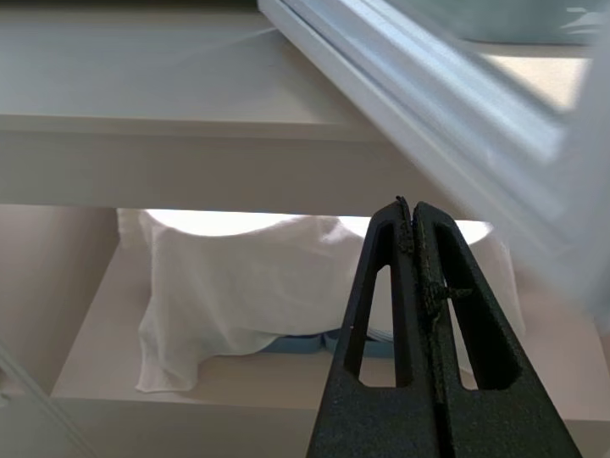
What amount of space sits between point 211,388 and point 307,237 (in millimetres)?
290

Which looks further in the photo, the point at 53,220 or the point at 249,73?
the point at 53,220

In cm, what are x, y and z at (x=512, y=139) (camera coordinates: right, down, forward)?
(9.7, -4.2, 25.2)

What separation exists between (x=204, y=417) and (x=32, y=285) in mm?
300

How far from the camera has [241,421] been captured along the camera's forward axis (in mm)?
828

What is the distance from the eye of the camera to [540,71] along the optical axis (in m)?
0.431

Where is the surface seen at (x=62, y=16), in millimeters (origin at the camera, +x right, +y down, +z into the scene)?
(-212, -186, 521)

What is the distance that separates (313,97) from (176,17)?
0.573ft

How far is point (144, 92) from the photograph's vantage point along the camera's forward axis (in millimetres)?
435

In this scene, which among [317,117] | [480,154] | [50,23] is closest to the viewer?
[480,154]

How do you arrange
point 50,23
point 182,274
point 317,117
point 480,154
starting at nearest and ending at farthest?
point 480,154 → point 317,117 → point 50,23 → point 182,274

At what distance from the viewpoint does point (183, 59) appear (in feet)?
1.520

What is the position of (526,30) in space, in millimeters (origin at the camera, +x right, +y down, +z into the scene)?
(186, -167, 452)

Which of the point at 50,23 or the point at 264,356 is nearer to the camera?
the point at 50,23

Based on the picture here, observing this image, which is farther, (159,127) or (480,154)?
(159,127)

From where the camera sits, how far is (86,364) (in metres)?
0.857

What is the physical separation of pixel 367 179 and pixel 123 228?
0.490m

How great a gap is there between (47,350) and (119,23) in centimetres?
50.6

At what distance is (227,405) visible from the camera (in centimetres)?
79.6

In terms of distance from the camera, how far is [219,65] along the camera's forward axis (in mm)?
455

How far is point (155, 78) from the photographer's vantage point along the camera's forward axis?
44.7 cm

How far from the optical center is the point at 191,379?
2.653 ft

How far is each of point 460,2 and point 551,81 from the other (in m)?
0.102
